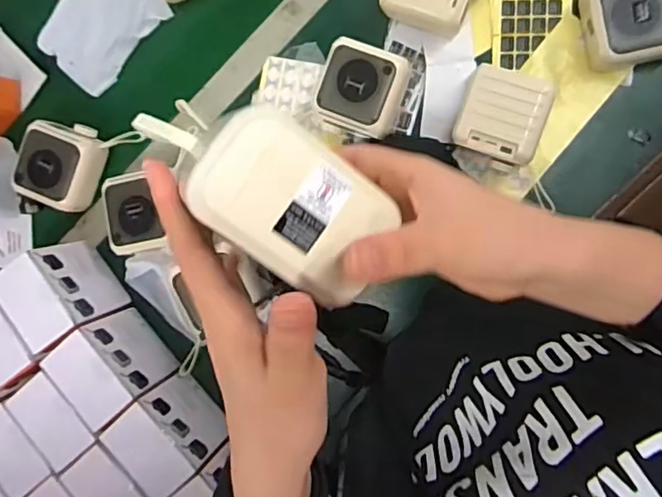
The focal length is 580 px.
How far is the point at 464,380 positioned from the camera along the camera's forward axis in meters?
0.376

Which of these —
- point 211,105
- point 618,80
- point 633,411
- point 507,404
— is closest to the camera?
point 633,411

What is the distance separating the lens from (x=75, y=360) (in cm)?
65.0

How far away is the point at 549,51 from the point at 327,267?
1.650 ft

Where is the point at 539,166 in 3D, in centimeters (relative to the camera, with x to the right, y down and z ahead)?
(23.5, -9.2, 62.6)

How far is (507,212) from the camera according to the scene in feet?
0.846

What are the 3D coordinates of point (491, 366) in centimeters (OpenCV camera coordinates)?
(9.9, 7.2, 35.5)

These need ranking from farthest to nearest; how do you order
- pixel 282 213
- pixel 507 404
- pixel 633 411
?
pixel 507 404
pixel 633 411
pixel 282 213

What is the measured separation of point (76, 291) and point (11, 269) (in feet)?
0.230

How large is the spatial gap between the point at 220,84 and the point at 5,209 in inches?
13.12

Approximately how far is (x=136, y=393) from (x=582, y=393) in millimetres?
501

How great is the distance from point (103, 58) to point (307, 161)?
21.89 inches

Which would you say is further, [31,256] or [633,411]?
[31,256]

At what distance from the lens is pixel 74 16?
0.664 metres

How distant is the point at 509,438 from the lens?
1.022ft

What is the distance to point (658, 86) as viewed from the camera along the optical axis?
596mm

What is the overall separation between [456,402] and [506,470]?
0.264 ft

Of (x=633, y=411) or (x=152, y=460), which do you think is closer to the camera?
(x=633, y=411)

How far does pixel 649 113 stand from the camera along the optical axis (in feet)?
1.966

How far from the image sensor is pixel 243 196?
222 mm

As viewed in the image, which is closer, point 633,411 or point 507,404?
point 633,411

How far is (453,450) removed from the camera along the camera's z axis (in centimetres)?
35.6

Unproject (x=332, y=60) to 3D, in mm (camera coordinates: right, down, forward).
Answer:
(2, -205, 609)
